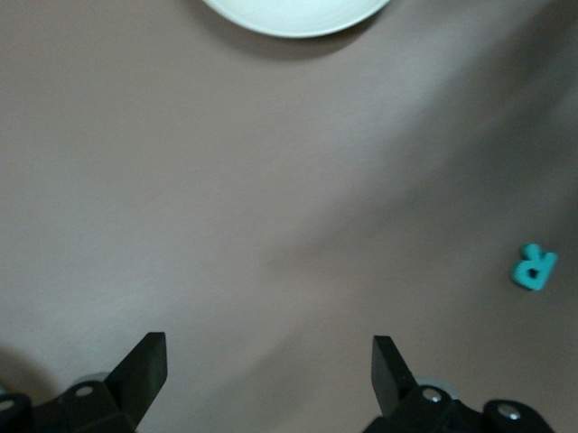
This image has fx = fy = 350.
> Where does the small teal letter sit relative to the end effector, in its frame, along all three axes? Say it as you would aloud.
right by two hundred eleven millimetres, then up by seven millimetres, then forward by one hundred twenty-nine millimetres
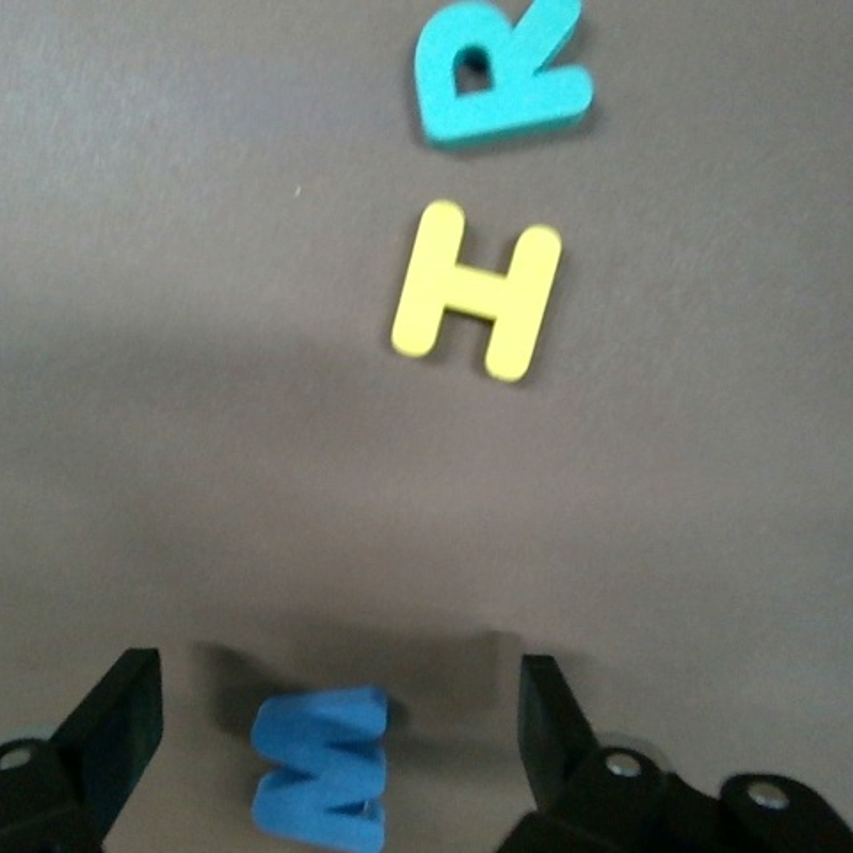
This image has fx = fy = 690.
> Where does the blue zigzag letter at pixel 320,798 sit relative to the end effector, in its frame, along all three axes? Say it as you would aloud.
left by four millimetres, then down by nineteen millimetres, then back by twelve millimetres
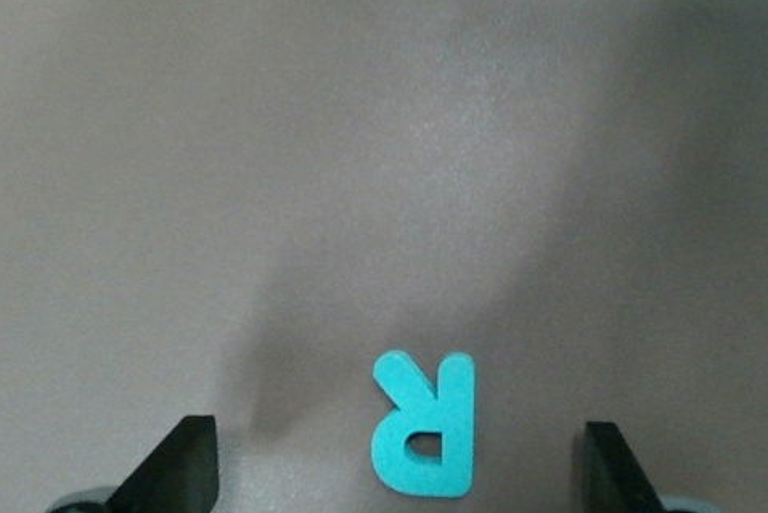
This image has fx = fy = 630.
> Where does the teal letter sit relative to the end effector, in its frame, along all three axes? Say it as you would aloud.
right by ten millimetres, then up by fifteen millimetres, then back by nine millimetres
